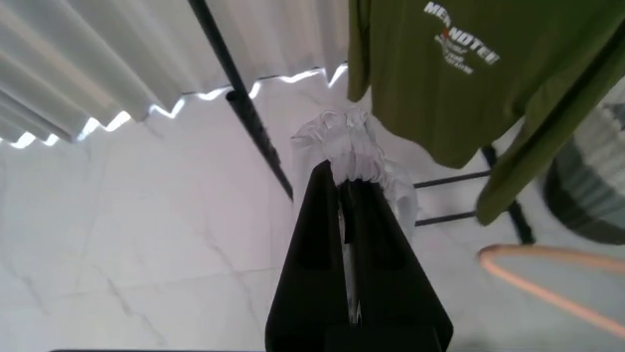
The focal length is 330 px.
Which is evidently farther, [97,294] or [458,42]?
[97,294]

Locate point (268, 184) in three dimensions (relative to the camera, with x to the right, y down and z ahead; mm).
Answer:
(-179, 35, 1329)

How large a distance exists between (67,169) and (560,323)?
2074 millimetres

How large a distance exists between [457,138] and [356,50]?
0.29 meters

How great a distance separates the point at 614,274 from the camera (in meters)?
1.00

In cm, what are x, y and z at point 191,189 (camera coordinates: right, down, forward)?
(-51.9, 5.8, 137.7)

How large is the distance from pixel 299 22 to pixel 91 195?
1.19 m

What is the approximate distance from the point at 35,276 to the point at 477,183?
5.895 feet

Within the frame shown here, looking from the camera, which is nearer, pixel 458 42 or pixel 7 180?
pixel 458 42

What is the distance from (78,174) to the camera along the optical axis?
1510 millimetres

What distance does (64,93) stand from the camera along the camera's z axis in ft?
4.59

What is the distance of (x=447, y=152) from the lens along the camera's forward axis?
0.71 metres

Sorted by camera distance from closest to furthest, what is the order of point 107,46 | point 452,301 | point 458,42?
point 458,42, point 452,301, point 107,46

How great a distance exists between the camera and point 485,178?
1.19 metres

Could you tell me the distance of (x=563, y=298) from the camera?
989 mm

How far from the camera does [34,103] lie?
1.38m

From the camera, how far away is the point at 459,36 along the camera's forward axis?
492 mm

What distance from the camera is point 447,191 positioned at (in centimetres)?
118.9

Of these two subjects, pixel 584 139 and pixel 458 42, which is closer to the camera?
pixel 458 42

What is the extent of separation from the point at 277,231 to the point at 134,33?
3.111ft

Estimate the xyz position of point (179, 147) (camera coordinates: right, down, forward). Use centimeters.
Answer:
(-61.6, -13.1, 148.7)

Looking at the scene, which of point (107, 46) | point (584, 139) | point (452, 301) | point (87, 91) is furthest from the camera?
point (87, 91)

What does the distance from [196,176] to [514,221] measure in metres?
1.25
